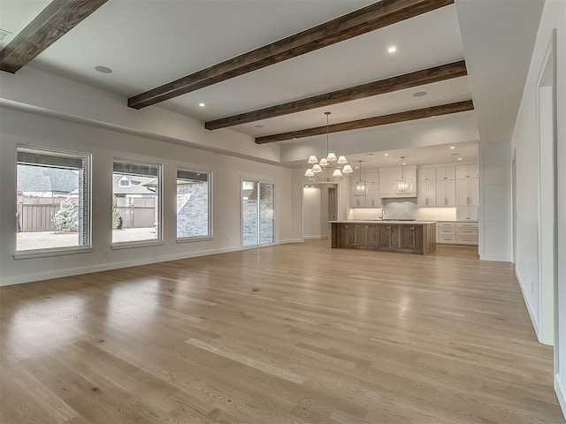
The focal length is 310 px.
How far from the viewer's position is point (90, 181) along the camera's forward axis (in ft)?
19.7

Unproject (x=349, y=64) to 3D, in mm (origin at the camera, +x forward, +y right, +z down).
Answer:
(4652, 993, -2191)

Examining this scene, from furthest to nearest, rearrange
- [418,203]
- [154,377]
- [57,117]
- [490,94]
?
[418,203]
[57,117]
[490,94]
[154,377]

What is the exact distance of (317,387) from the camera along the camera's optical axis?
201cm

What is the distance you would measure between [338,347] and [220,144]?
6616mm

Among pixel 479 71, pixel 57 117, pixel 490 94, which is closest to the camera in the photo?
pixel 479 71

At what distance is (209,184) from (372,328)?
651cm

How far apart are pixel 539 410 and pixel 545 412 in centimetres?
3

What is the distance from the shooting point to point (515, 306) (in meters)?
3.74

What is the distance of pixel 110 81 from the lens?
531 cm

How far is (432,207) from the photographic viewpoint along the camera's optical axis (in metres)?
11.2

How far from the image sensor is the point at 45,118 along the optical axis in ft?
17.7

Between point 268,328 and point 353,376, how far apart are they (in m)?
1.11

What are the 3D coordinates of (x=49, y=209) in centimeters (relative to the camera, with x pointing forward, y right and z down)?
(560, -417, -4)

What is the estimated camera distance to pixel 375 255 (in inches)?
324

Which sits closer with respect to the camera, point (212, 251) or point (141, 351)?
point (141, 351)

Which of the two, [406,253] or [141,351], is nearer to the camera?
[141,351]

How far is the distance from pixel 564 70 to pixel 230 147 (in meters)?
7.42

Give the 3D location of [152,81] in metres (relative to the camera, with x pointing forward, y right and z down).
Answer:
(5.30, -2.21, -2.21)

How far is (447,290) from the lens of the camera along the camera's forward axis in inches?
176

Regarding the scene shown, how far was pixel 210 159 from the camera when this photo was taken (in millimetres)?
8484

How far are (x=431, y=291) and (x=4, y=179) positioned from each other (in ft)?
22.0

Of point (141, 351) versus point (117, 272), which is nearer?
point (141, 351)
